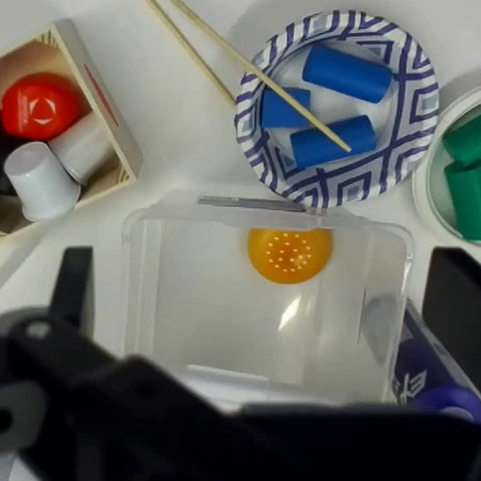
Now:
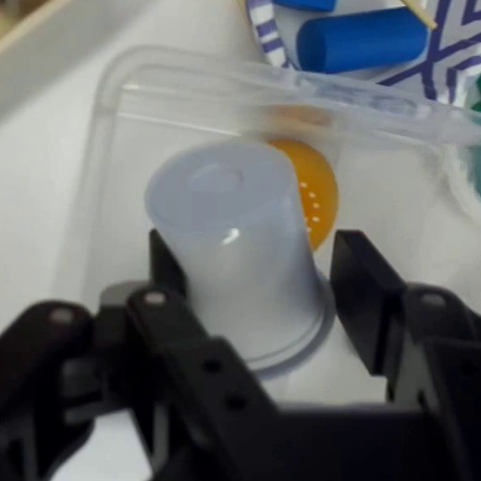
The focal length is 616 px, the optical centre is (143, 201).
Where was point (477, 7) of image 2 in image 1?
[416, 112]
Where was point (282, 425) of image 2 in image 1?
on the gripper
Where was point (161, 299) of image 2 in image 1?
on the gripper
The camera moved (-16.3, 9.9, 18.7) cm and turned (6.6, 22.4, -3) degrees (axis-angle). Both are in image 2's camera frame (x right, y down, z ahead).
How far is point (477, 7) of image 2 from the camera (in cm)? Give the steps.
Match in image 1: (416, 112)
Lens distortion: small
Without the rotation = (416, 112) rotated by (-6.6, -22.4, 3) degrees = (160, 196)
Parallax in x = 160 - 477 = -317 px
Pixels from centre = 160 - 143 = 17 px
Depth = (focal length · move right - pixels from centre · move ahead) / parallax = (616 · (-16.3) - 17 · 18.7) / (-317) = (-10040.8 - 317.9) / (-317) = -10358.7 / (-317) = 32.7 cm
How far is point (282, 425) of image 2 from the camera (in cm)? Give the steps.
Match in image 1: it moves with the camera, so can't triangulate
Estimated depth ≈ 8.3 cm
